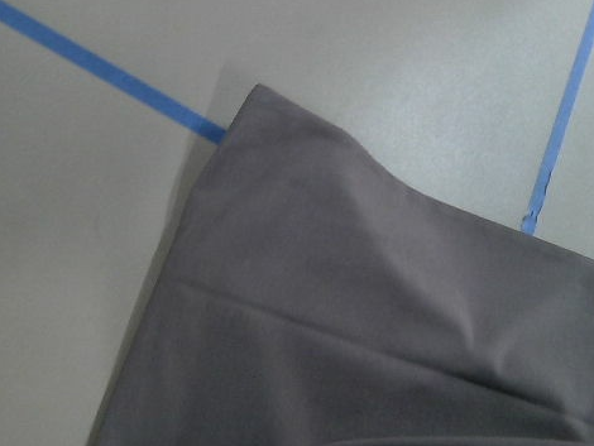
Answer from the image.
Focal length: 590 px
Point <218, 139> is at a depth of 31.1 centimeters.
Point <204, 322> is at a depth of 28.9 centimeters.
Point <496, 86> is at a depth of 38.7 centimeters.
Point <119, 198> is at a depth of 28.7 centimeters.
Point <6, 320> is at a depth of 26.1 centimeters.
